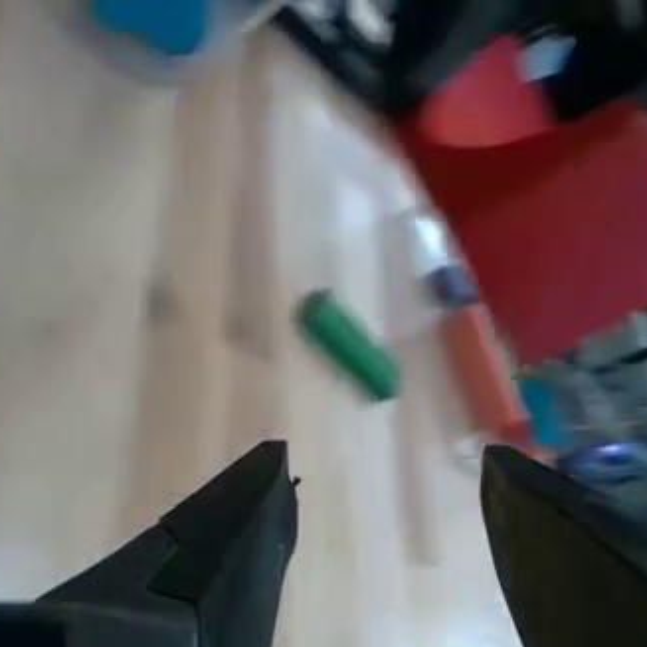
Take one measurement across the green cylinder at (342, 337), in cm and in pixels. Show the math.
Real size ≈ 7.9 cm
Edge pixels: (304, 298), (396, 394)
Size in the image = √((396 - 304)² + (394 - 298)²) = 133 px
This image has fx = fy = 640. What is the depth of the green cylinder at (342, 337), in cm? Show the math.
Depth = focal length · real size / size in the image = 640 · 7.9 / 133 = 38.0 cm
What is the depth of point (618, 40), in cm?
16.4
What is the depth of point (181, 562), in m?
0.066
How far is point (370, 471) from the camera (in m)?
0.357
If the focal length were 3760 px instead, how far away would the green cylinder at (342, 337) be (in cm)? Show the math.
Depth = focal length · real size / size in the image = 3760 · 7.9 / 133 = 223.3 cm
